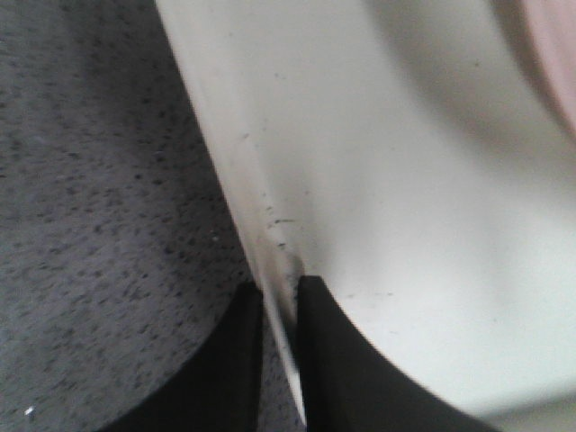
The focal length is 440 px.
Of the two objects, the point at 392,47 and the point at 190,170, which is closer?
the point at 392,47

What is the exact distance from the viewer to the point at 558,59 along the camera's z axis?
0.121 meters

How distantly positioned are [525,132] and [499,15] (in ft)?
0.112

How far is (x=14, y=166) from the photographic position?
171 mm

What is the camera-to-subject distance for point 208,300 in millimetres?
170

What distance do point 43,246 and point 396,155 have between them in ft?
0.453

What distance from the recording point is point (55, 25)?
6.35 inches

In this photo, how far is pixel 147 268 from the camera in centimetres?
17.1

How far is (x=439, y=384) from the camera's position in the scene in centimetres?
13.6

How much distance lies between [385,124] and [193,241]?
8.3 cm

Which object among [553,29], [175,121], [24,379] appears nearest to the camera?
[553,29]

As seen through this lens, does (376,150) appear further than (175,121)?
No

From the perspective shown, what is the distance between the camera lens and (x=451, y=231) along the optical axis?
0.131 m

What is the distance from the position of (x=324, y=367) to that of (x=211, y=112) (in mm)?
81

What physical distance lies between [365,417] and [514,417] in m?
0.102

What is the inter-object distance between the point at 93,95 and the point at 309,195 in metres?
0.092

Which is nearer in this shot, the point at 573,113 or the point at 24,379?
the point at 573,113

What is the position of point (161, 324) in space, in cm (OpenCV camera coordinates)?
(-4.6, 5.1, 17.4)

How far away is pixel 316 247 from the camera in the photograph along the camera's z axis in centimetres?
12.9

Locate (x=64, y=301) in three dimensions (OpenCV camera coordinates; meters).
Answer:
(-0.085, 0.042, 0.178)

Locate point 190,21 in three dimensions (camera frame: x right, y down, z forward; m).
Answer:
(-0.025, -0.050, 0.128)

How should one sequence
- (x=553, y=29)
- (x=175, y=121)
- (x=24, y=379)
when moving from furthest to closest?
1. (x=24, y=379)
2. (x=175, y=121)
3. (x=553, y=29)

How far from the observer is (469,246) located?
0.132 metres
